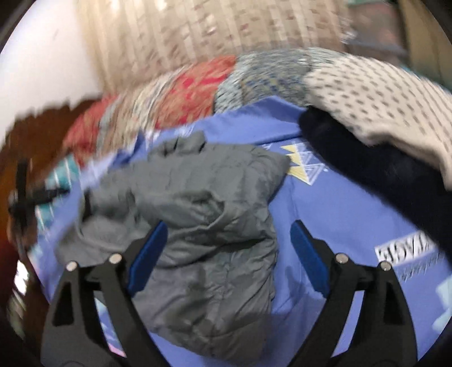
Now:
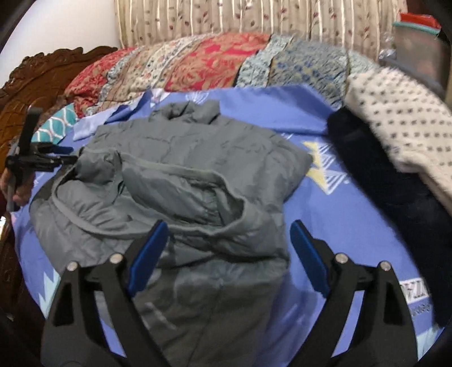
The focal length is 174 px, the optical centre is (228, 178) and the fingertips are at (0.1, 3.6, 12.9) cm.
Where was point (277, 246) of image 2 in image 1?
[260, 229]
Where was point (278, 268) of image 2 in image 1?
[267, 247]
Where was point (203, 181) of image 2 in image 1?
[199, 197]
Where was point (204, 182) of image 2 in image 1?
[200, 197]
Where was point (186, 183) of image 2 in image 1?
[188, 201]
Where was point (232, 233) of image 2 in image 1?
[222, 225]
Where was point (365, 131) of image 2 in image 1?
[332, 121]
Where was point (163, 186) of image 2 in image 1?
[171, 208]
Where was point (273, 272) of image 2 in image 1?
[263, 250]
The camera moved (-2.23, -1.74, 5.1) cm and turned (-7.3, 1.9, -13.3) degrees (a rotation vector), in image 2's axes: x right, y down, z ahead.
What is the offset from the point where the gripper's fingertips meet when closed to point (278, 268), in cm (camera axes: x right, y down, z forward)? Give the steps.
Match in image 1: (267, 247)
Lens distortion: too large to triangulate
Depth ~ 14.7 cm
Right of the camera ~ 4.8 cm
Down from the camera ~ 8.8 cm
From the fingertips = (right, down, depth) - fingertips = (4.8, 8.8, 14.7) - (0.1, 3.6, 12.9) = (4.7, 5.2, 1.8) cm
Would the fingertips close on that exact spot? no
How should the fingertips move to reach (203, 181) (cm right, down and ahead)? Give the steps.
Match in image 1: (199, 197)
Lens distortion: small
Without the rotation = (199, 197) rotated by (7.3, -1.9, 13.3) degrees = (192, 167)
Parallax in y = 167 - 181 = -14 px
Pixels from centre = 167 - 178 = -11 px
Depth = (focal length * move down - pixels from centre * move ahead) / parallax = (174 * (-1.74) - (-11) * 5.1) / (-14) = (-302.76 - (-56.1)) / (-14) = -246.66 / (-14) = 17.6 cm
Right of the camera = (x - centre x) * depth / focal length = (203 - 228) * 17.6 / 174 = -2.5 cm
Down from the camera = (y - centre y) * depth / focal length = (181 - 178) * 17.6 / 174 = 0.3 cm
From the fingertips = (right, down, depth) - fingertips = (-2.5, 0.3, 17.6) - (0.1, 3.6, 12.9) = (-2.6, -3.3, 4.7) cm
Would the fingertips close on that exact spot? no
